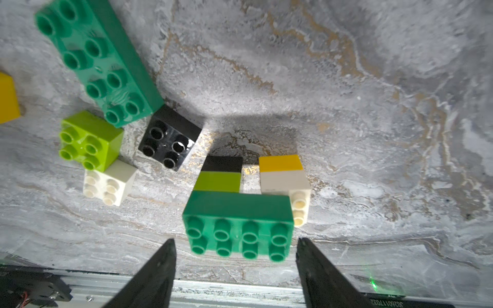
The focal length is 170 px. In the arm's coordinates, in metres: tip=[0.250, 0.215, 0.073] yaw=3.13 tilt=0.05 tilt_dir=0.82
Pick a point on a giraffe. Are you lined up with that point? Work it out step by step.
Giraffe: at (237, 213)
Spot straight below the gripper: (240, 237)
Gap right in the image ≈ -0.002 m
Gap up in the image ≈ 0.013 m
Image right, in the arm's axes = (cos(yaw), sin(yaw)) = (cos(3.13), sin(3.13)) = (-1.000, 0.012)
Image up, in the arm's axes = (-sin(yaw), cos(yaw)) = (-0.012, -1.000)
Move = gap right × image right + gap up × image up = -0.002 × (-1.000, 0.012) + 0.013 × (-0.012, -1.000) = (0.002, -0.013) m
New position = tip + move = (0.250, 0.215) + (0.002, -0.013) = (0.252, 0.202) m
Distance to move = √(0.002² + (-0.013)²) = 0.013 m
Lined up (within 0.02 m)? 0.013 < 0.02, so yes
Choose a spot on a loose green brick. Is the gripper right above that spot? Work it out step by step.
Loose green brick: at (99, 61)
Spot straight below the gripper: (240, 237)
Gap right in the image ≈ -0.082 m
Gap up in the image ≈ 0.084 m
Image right, in the arm's axes = (cos(yaw), sin(yaw)) = (cos(3.13), sin(3.13)) = (-1.000, 0.012)
Image up, in the arm's axes = (-sin(yaw), cos(yaw)) = (-0.012, -1.000)
Move = gap right × image right + gap up × image up = -0.082 × (-1.000, 0.012) + 0.084 × (-0.012, -1.000) = (0.081, -0.085) m
New position = tip + move = (0.250, 0.215) + (0.081, -0.085) = (0.331, 0.130) m
Distance to move = √(0.081² + (-0.085)²) = 0.117 m
Lined up (within 0.02 m)? 0.117 ≥ 0.02, so no
